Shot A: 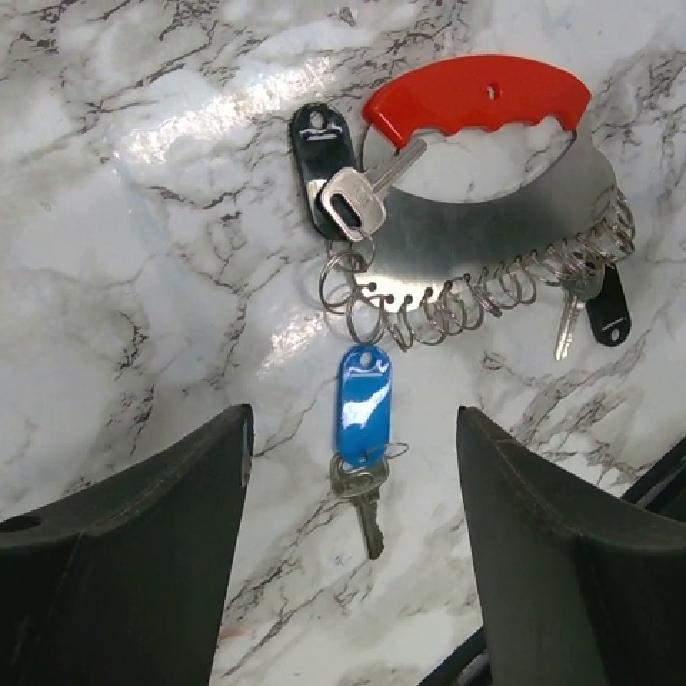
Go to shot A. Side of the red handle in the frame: right.
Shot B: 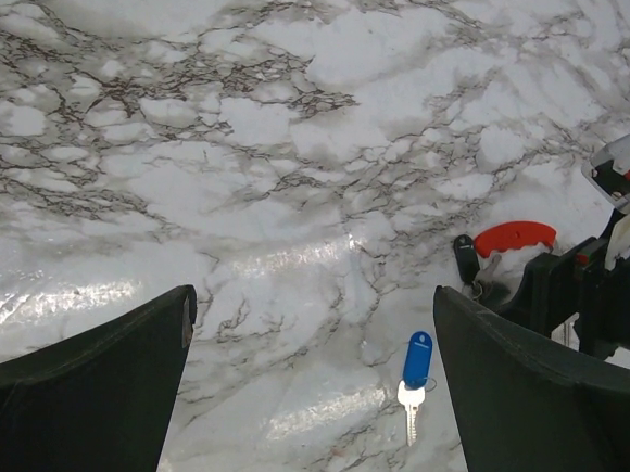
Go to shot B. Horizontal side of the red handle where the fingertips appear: left
